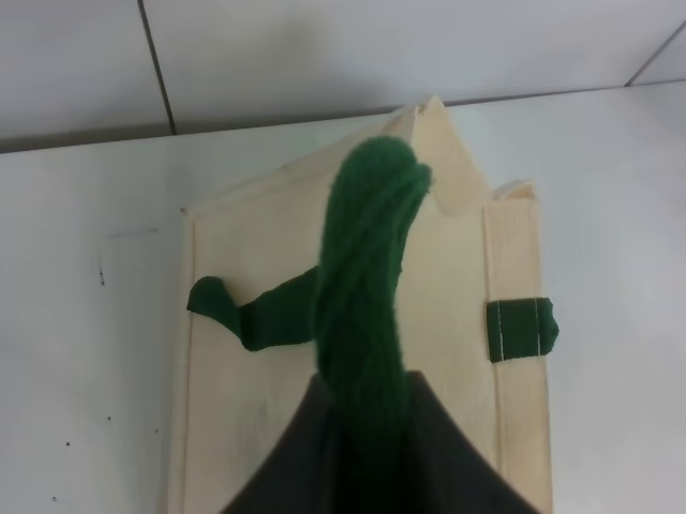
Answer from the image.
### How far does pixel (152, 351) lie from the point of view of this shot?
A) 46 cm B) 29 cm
A)

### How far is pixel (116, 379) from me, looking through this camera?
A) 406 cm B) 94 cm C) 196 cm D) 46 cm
D)

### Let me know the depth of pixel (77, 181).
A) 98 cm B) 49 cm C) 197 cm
B)

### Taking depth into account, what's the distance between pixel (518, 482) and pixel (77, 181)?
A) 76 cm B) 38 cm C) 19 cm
B)

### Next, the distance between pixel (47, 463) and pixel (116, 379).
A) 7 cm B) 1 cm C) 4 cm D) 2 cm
A)

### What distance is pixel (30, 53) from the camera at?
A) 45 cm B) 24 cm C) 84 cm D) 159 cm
A)

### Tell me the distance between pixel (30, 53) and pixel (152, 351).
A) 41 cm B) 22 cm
B)

